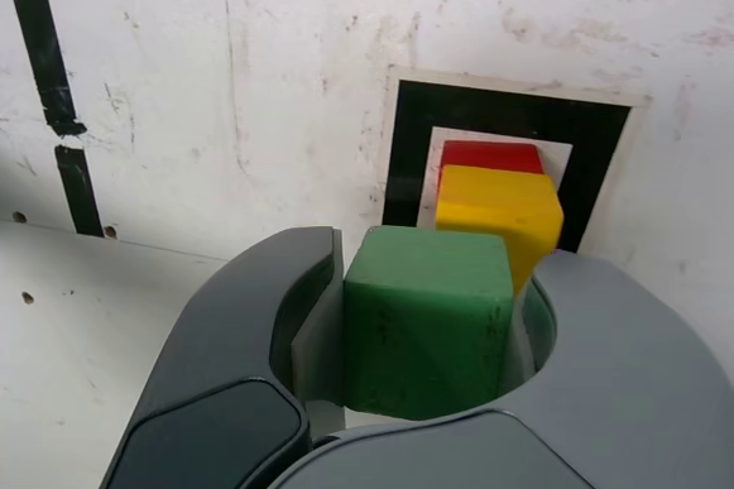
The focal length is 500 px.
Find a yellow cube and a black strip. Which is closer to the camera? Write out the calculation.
Yellow cube: pixel (511, 205), depth: about 15.0 cm
Black strip: pixel (72, 164), depth: about 28.2 cm
Depths: 15.0 < 28.2
Closer: yellow cube
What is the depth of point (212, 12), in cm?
21.9
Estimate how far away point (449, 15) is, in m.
0.198
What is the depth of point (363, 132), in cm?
23.2
